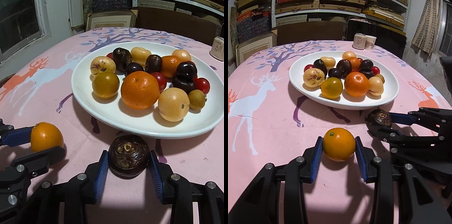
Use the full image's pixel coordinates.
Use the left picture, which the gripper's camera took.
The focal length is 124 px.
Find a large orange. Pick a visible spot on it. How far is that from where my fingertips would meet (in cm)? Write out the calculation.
Where the fingertips would meet: pixel (130, 156), depth ≈ 12.9 cm
Large orange: pixel (140, 89), depth ≈ 13.1 cm
Ahead = object depth - fingertip depth = 13.1 - 12.9 = 0.2 cm
Right of the fingertips ≈ 1.0 cm
Down from the fingertips ≈ -7.2 cm
Distance = sqrt(ahead^2 + right^2 + down^2) = sqrt(0.2^2 + 1.0^2 + (-7.2)^2) = 7.3 cm
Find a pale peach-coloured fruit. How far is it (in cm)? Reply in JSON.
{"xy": [173, 104], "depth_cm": 12.8}
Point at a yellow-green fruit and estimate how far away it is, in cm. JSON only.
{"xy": [105, 84], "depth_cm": 14.7}
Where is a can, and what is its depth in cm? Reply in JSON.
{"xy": [218, 49], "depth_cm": 30.6}
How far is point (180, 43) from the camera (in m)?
0.379
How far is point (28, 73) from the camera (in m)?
0.240
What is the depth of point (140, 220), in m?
0.089
